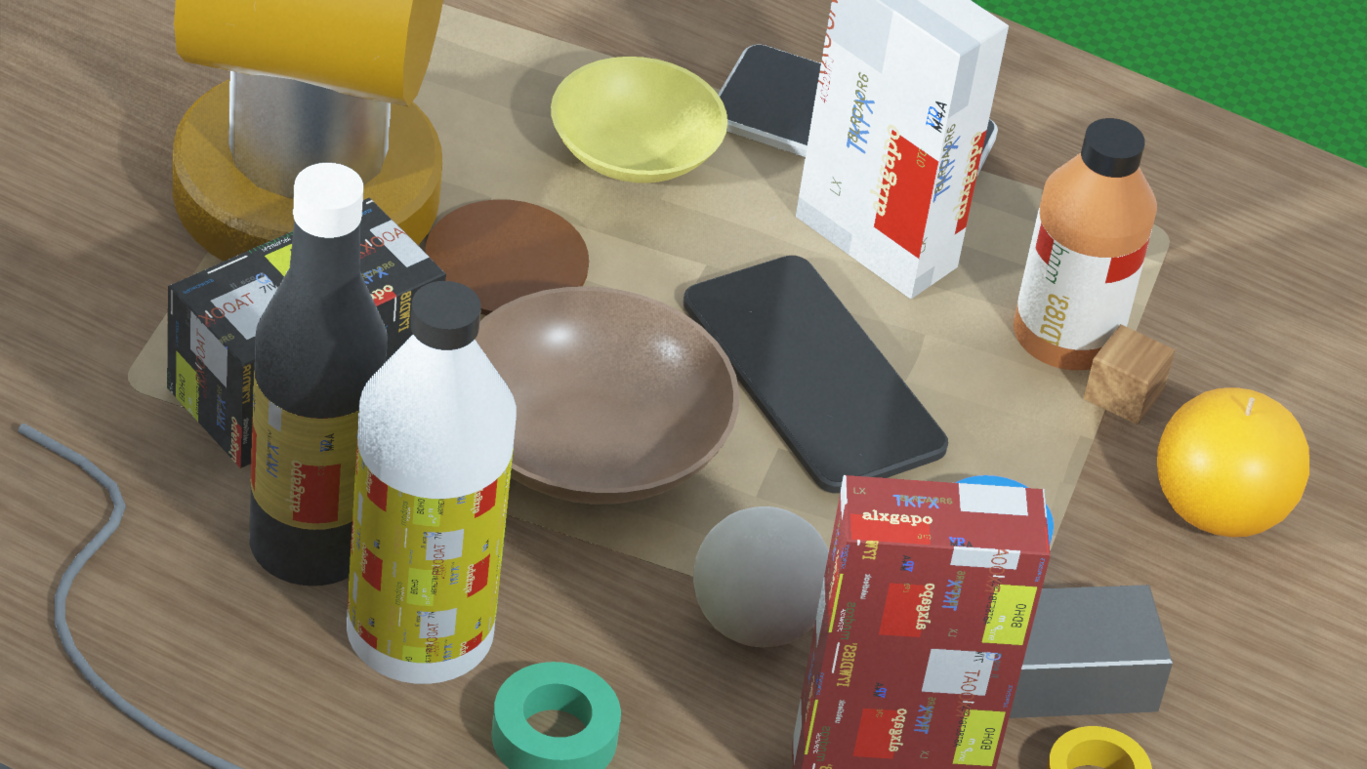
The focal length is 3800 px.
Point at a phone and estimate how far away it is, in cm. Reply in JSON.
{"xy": [815, 373], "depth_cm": 193.2}
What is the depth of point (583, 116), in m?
2.052
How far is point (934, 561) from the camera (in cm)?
162.1
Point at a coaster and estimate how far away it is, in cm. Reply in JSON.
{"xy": [508, 251], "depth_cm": 197.8}
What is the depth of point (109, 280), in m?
1.939
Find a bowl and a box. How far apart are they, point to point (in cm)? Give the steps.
Bowl: at (639, 118), depth ≈ 206.2 cm
Box: at (900, 133), depth ≈ 193.0 cm
Gap in the image plane ≈ 13.6 cm
Depth gap = 206.2 - 193.0 = 13.2 cm
Distance = √(gap in the image plane² + depth gap²) = √(13.6² + 13.2²) = 19.0 cm
